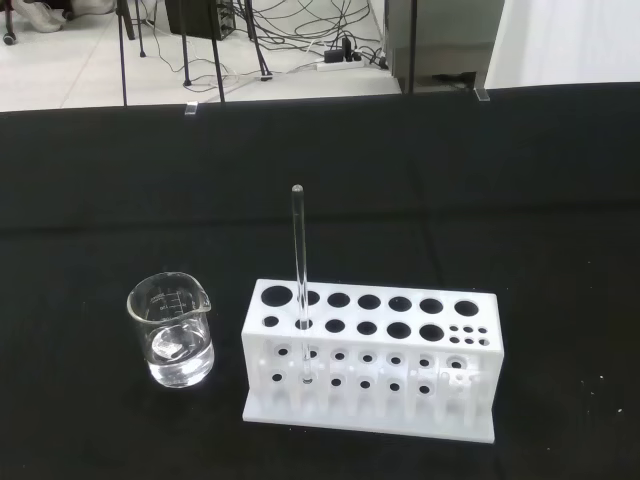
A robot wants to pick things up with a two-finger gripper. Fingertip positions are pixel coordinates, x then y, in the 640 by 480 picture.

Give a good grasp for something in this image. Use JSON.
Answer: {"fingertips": [[122, 331], [218, 303]]}

